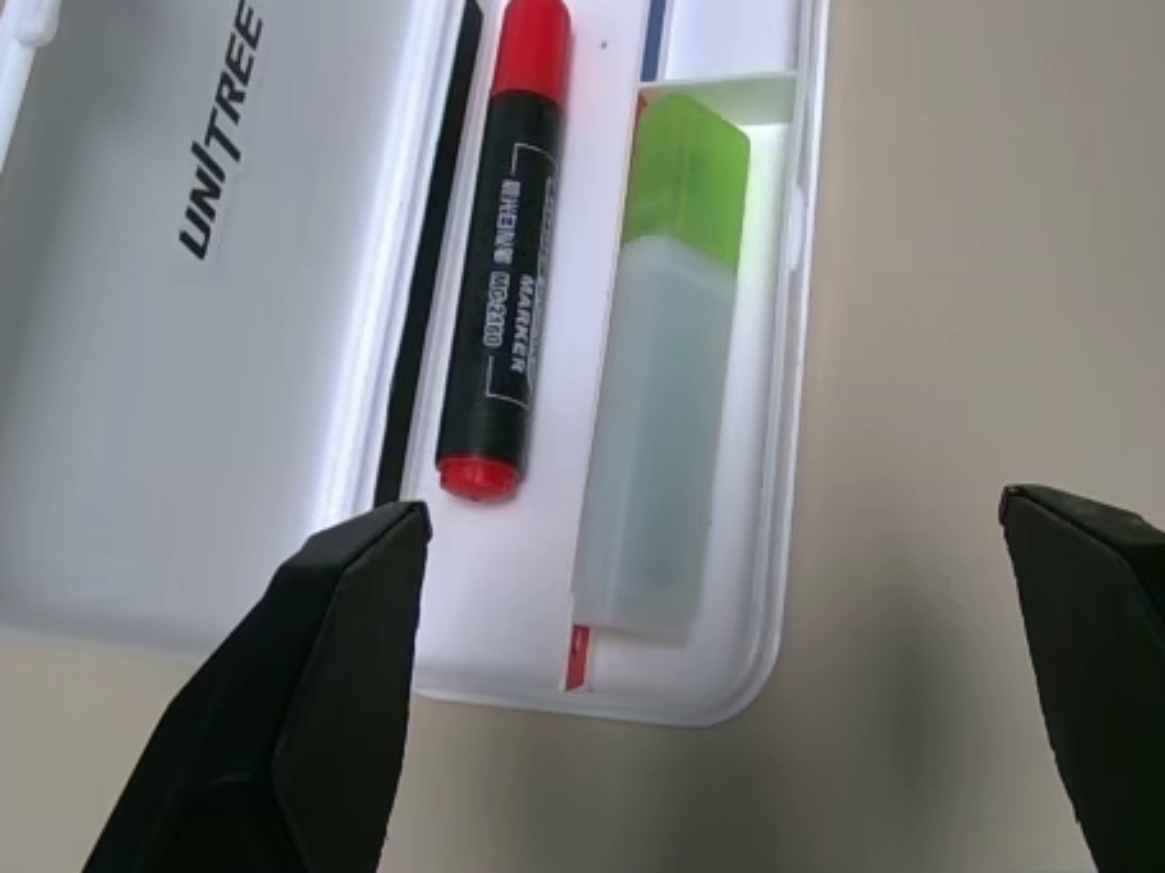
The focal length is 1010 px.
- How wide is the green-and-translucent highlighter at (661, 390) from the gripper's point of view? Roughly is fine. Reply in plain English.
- It's about 3 centimeters across.
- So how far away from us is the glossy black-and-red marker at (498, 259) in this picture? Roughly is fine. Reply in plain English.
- 22 centimeters from the camera.
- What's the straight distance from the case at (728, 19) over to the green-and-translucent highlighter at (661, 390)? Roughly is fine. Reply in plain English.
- The distance is about 10 centimeters.
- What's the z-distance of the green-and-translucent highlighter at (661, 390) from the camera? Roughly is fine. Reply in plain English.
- It's 20 centimeters away.
